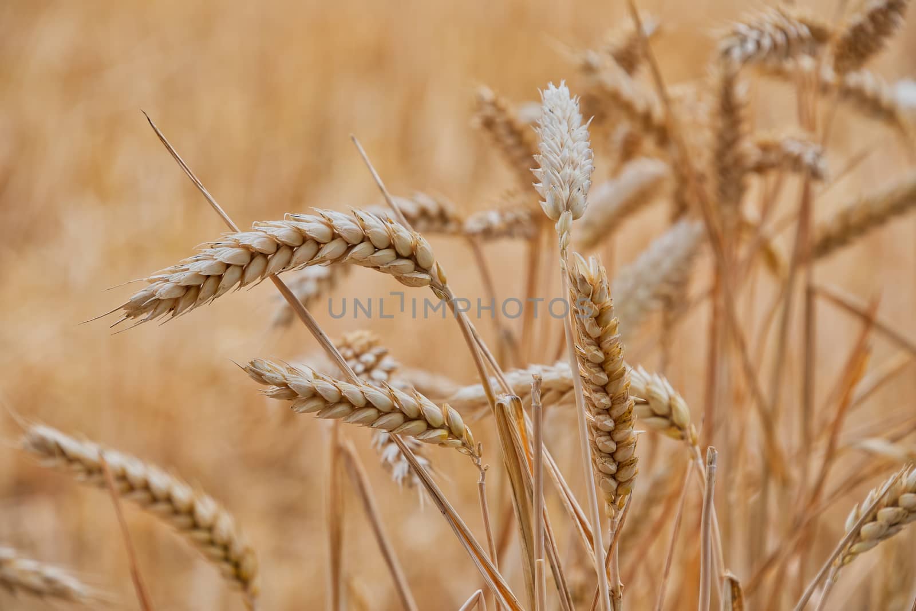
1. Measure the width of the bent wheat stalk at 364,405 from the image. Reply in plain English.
To grasp the bent wheat stalk at 364,405, the gripper must open about 0.012 m.
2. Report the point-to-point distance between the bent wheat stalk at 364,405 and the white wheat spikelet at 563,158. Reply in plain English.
The bent wheat stalk at 364,405 and the white wheat spikelet at 563,158 are 0.090 m apart.
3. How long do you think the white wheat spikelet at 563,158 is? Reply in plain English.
Physically, the white wheat spikelet at 563,158 is about 0.045 m in length.
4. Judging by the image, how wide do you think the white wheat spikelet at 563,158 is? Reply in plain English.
To fit around the white wheat spikelet at 563,158, the fingers should spread 0.015 m.
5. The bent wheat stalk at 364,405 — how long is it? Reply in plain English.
At full length, the bent wheat stalk at 364,405 measures close to 0.069 m.
